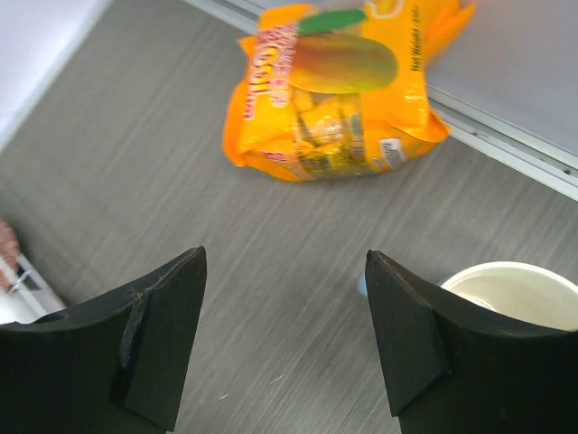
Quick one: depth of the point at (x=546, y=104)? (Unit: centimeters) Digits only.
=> 25.2
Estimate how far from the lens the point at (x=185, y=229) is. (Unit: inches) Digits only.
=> 13.1
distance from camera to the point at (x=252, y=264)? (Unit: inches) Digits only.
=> 12.2
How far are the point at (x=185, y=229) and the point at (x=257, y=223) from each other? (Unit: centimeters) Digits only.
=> 7.2
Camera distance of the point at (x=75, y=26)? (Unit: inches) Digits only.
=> 16.6
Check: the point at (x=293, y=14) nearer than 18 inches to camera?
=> Yes.
